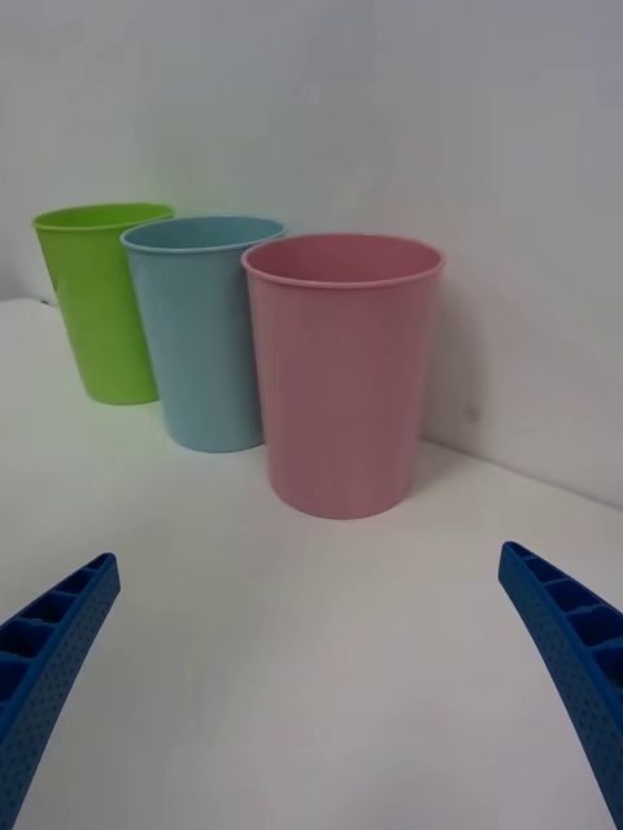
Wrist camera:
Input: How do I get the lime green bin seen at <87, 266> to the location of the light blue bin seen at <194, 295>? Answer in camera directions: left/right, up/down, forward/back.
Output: 13.8 cm to the right / 5.5 cm down / 9.3 cm back
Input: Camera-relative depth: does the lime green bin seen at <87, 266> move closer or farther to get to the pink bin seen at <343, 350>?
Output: Closer
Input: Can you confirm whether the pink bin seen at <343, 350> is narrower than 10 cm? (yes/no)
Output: No
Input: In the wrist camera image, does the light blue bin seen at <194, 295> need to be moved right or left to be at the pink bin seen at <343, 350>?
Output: Right
